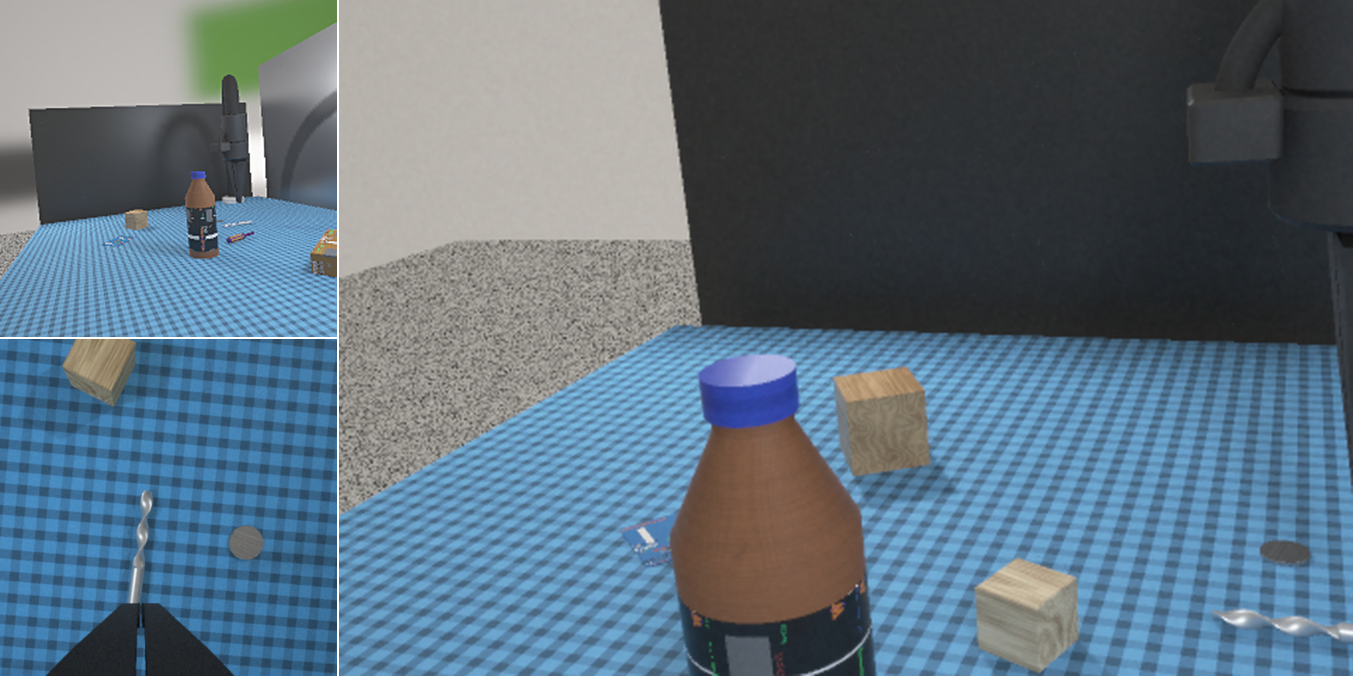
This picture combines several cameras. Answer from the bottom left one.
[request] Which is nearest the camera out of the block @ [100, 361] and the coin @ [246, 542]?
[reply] the block
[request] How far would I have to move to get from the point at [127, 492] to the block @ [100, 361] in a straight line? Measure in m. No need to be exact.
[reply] 0.08 m
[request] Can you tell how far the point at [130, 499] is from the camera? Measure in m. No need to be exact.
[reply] 0.21 m
